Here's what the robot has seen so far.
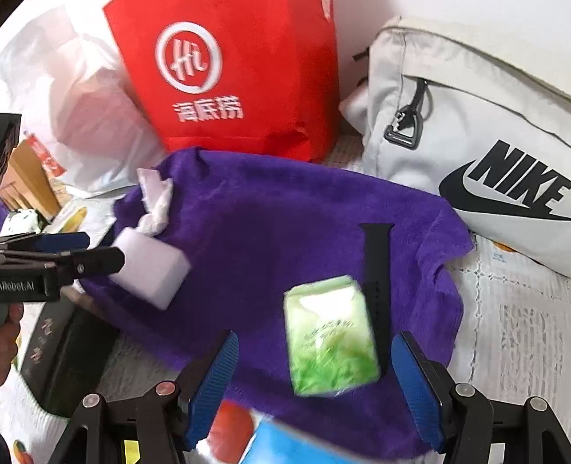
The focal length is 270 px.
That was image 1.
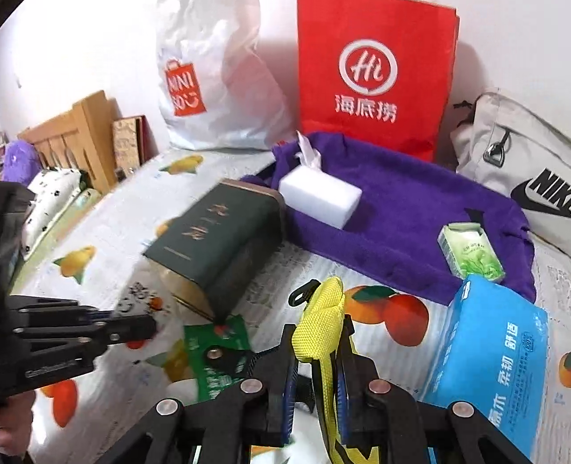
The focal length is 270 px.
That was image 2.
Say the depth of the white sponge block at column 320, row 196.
11.1 inches.

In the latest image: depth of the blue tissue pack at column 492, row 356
4.9 inches.

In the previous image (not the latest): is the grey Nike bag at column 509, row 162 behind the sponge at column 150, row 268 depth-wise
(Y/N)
N.

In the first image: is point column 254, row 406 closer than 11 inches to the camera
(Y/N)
Y.

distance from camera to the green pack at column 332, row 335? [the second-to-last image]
6.5 inches.

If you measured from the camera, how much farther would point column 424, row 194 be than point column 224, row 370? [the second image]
6.6 inches.

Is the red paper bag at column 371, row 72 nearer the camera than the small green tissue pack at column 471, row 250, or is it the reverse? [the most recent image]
The small green tissue pack.

